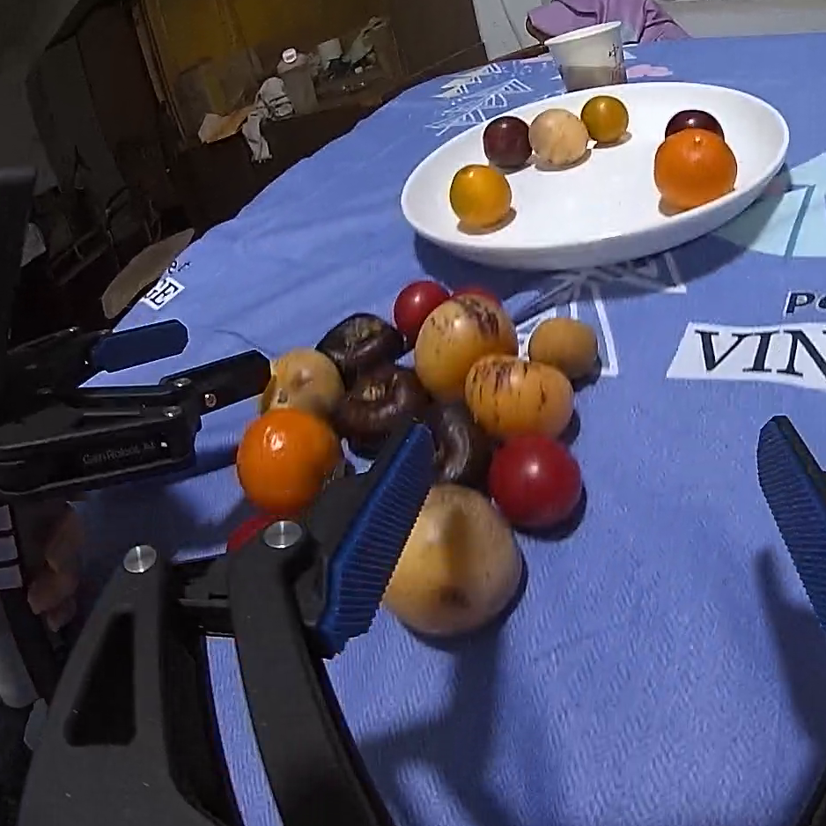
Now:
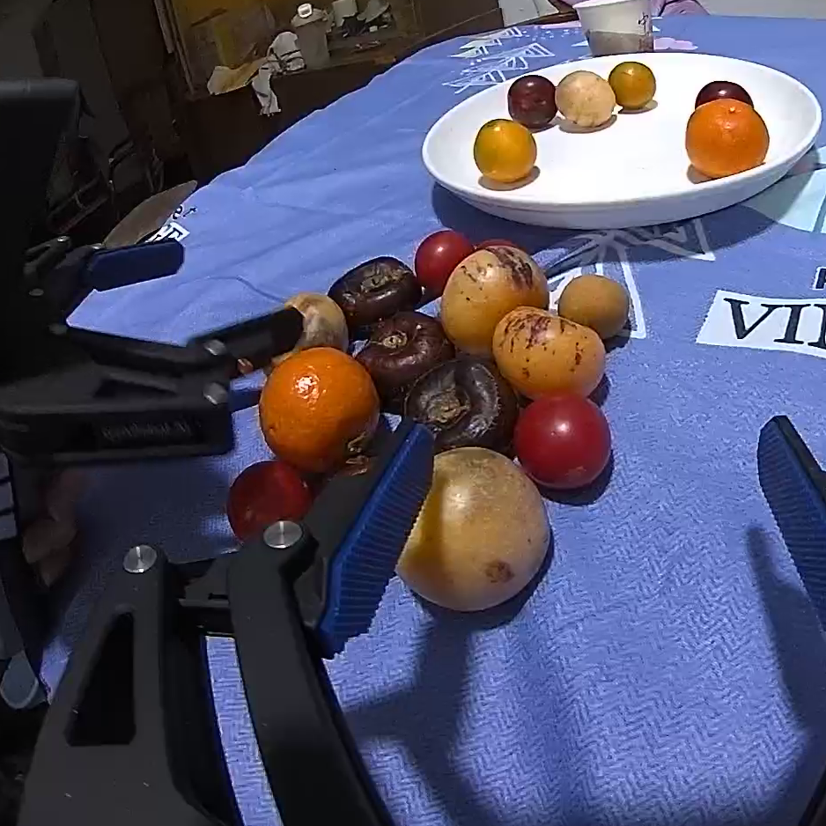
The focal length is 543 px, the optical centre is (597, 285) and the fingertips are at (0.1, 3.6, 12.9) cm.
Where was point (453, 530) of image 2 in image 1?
[433, 561]
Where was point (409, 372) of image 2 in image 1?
[389, 421]
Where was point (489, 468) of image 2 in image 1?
[465, 505]
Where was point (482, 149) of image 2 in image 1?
[457, 195]
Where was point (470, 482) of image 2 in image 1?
[448, 517]
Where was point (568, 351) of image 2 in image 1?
[533, 394]
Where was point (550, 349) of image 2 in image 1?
[516, 392]
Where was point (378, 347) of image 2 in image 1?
[358, 400]
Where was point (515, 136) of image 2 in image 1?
[489, 181]
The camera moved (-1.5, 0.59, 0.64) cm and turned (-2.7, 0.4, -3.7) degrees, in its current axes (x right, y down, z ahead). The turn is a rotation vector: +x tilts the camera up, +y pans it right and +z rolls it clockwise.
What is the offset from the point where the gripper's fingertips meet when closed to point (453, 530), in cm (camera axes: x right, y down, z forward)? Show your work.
Match in image 1: (433, 561)
Lens distortion: too large to triangulate
Depth by eye ~ 12.2 cm
Right of the camera ~ -3.6 cm
Down from the camera ~ 6.1 cm
From the fingertips = (right, down, depth) - fingertips = (-3.6, 6.1, 12.2) - (0.1, 3.6, 12.9) = (-3.7, 2.5, -0.7) cm
Would closing now pinch that exact spot? no
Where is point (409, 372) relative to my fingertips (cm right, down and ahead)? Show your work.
Match in image 1: (389, 421)
Lens distortion: too large to triangulate
Depth by eye ~ 19.4 cm
Right of the camera ~ -7.1 cm
Down from the camera ~ 3.3 cm
From the fingertips = (right, down, depth) - fingertips = (-7.1, 3.3, 19.4) - (0.1, 3.6, 12.9) = (-7.2, -0.3, 6.5) cm
Would closing now pinch that exact spot? no
